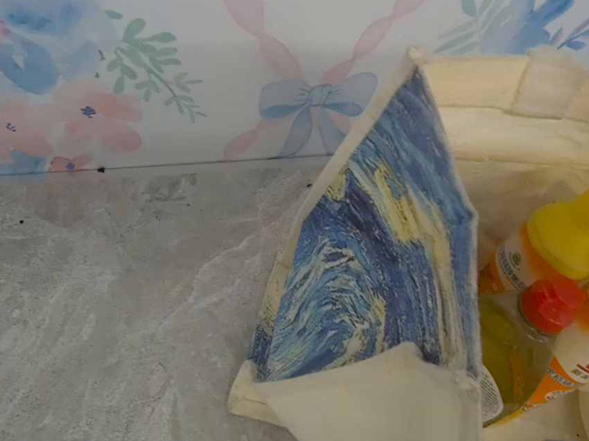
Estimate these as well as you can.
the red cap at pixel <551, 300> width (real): 3.4 centimeters
